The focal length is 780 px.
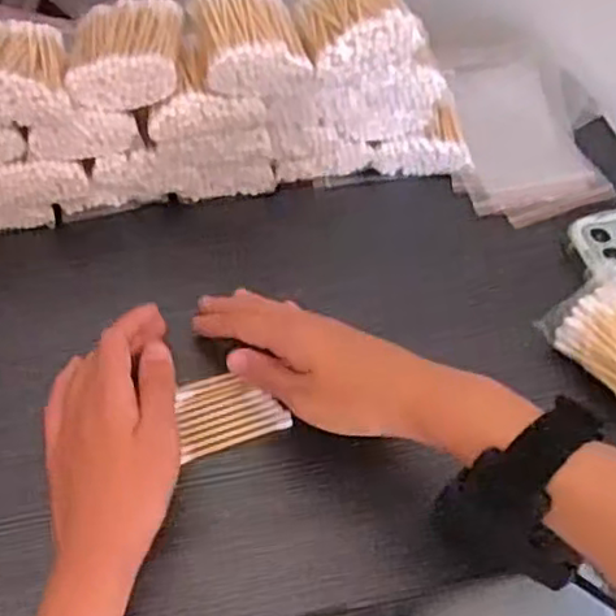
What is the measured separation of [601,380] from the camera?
0.46 metres

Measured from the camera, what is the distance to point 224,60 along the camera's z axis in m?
0.44

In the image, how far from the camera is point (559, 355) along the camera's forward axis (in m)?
0.48

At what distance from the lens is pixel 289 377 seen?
1.308 ft

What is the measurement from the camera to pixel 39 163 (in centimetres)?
46.9

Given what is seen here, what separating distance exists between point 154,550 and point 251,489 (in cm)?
6.9

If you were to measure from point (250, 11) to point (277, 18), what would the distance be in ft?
0.06

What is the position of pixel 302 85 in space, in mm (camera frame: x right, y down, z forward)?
(-5, -127, 476)

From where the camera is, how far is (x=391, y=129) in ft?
1.77

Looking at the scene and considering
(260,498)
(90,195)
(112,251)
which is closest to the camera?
(260,498)

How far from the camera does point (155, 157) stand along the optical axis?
0.49m

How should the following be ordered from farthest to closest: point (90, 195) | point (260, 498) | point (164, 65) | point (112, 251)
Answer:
1. point (112, 251)
2. point (90, 195)
3. point (164, 65)
4. point (260, 498)

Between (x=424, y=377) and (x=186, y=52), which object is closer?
(x=424, y=377)

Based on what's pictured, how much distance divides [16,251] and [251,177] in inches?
6.63

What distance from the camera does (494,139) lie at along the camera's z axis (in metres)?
0.61

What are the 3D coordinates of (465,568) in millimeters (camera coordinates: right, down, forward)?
(78, 129, 380)

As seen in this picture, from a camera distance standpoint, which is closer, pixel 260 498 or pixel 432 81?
pixel 260 498

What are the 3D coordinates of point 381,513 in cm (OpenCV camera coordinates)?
(3.8, 10.6, 39.5)

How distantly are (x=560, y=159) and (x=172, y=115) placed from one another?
11.16 inches

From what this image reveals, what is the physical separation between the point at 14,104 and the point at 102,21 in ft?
0.26

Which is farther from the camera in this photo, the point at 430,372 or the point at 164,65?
the point at 164,65

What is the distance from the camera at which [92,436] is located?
36.1cm

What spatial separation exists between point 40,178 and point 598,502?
1.165 feet
